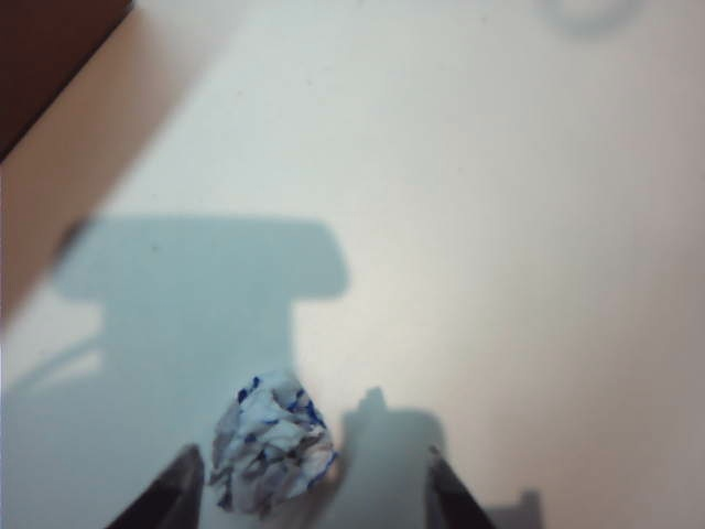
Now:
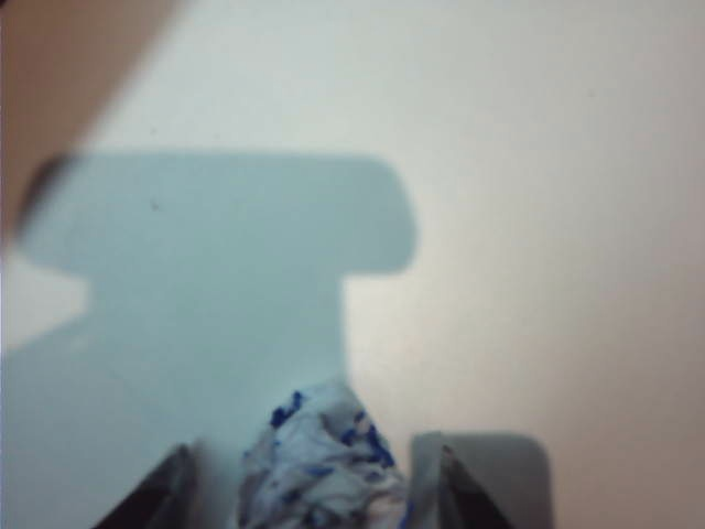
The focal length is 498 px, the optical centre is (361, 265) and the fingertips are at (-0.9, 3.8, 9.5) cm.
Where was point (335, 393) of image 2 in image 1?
[282, 376]
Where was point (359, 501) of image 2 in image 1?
[296, 441]
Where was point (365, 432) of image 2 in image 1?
[304, 405]
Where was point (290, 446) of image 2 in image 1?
[250, 412]
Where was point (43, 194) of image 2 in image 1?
[71, 246]
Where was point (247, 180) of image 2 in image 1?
[223, 235]
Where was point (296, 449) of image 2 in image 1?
[254, 414]
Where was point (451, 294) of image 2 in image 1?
[372, 313]
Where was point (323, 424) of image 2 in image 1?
[273, 397]
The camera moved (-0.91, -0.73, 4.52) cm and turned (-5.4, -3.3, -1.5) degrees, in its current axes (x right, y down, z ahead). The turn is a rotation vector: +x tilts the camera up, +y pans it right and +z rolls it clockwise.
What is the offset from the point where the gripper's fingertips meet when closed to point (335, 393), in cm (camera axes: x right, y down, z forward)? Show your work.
Match in image 1: (282, 376)
Lens distortion: small
Without the rotation = (282, 376) rotated by (5.4, 3.3, 1.5) degrees = (310, 325)
Shift in y = 325 − 393 = -68 px
Pixels from centre = 325 − 265 = 60 px
Depth = (focal length × move down − pixels from centre × move ahead) ÷ shift = (498 × (-0.73) − 60 × 4.52) ÷ (-68) = (-363.54 − 271.2) ÷ (-68) = -634.74 ÷ (-68) = 9.3 cm
Right of the camera = (x − centre x) × depth ÷ focal length = (335 − 361) × 9.3 ÷ 498 = -0.5 cm
Down from the camera = (y − centre y) × depth ÷ focal length = (393 − 265) × 9.3 ÷ 498 = 2.4 cm
Offset = (right, down, depth) − fingertips = (-0.5, 2.4, 9.3) − (-0.9, 3.8, 9.5) = (0.4, -1.4, -0.2) cm
Between the fingers? maybe
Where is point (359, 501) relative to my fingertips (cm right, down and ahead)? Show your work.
Match in image 1: (296, 441)
Lens distortion: small
Without the rotation = (296, 441) rotated by (5.4, 3.3, 1.5) degrees = (323, 388)
Shift in y = 388 − 501 = -113 px
Pixels from centre = 388 − 265 = 123 px
Depth = (focal length × move down − pixels from centre × move ahead) ÷ shift = (498 × (-0.73) − 123 × 4.52) ÷ (-113) = (-363.54 − 555.96) ÷ (-113) = -919.5 ÷ (-113) = 8.1 cm
Right of the camera = (x − centre x) × depth ÷ focal length = (359 − 361) × 8.1 ÷ 498 = 0.0 cm
Down from the camera = (y − centre y) × depth ÷ focal length = (501 − 265) × 8.1 ÷ 498 = 3.8 cm
Offset = (right, down, depth) − fingertips = (0.0, 3.8, 8.1) − (-0.9, 3.8, 9.5) = (0.9, 0.0, -1.4) cm
Between the fingers? yes
